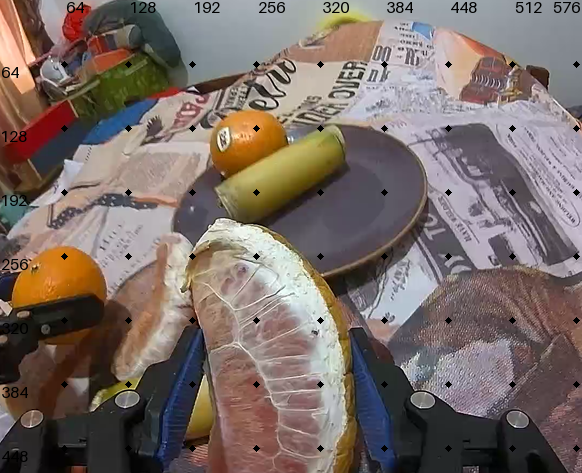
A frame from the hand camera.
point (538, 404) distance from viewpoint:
11.8 centimeters.
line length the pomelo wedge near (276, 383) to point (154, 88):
182.1 centimeters.
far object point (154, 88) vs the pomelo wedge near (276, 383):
Point (154, 88).
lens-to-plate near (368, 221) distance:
21.5 centimeters.
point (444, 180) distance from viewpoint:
24.2 centimeters.
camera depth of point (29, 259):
27.8 centimeters.
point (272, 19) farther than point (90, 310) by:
118.0 centimeters.
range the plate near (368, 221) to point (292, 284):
12.2 centimeters.
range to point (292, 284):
10.7 centimeters.
